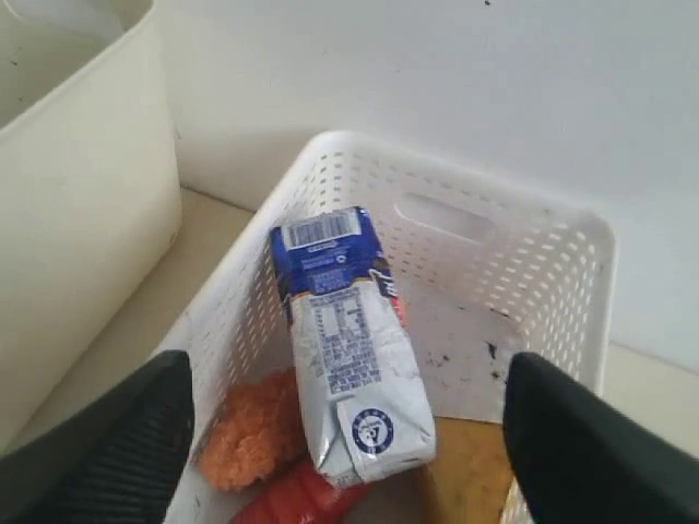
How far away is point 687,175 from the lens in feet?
0.722

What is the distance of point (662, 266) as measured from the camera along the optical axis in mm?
258

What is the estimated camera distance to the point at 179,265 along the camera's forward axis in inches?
12.29

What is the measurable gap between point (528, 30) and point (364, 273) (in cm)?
11.1

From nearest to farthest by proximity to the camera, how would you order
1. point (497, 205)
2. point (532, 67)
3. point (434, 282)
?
point (532, 67)
point (497, 205)
point (434, 282)

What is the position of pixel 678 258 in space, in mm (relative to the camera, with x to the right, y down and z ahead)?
(153, 8, 251)

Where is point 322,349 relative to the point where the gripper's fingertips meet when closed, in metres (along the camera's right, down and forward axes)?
(-0.009, 0.010, 0.083)

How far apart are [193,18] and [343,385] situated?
0.184m

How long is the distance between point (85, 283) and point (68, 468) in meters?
0.191

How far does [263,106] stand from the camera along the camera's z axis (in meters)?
0.280

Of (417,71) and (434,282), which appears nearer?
(417,71)

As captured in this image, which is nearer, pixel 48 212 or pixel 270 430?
pixel 48 212

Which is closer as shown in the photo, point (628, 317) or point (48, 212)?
point (48, 212)

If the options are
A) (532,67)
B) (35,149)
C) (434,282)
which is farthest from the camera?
(434,282)

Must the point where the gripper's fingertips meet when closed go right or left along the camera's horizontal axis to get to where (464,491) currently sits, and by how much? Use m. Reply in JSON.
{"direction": "right", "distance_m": 0.047}

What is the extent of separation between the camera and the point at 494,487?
0.214m

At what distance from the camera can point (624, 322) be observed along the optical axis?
291mm

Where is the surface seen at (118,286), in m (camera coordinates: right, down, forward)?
(-0.116, 0.023, 0.275)

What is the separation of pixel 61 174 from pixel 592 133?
8.20 inches

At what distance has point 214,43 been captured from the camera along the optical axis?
26.3cm

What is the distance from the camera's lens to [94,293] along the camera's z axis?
0.838 ft

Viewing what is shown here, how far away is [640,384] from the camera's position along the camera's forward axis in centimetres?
29.2

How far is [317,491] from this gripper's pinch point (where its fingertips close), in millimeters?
119

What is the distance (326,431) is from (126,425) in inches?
4.45

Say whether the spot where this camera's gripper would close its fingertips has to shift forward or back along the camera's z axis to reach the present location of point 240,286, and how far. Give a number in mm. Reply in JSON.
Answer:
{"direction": "forward", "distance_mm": 107}

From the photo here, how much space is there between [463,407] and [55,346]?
19.3cm

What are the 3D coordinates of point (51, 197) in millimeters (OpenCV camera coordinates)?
(-109, -16, 200)
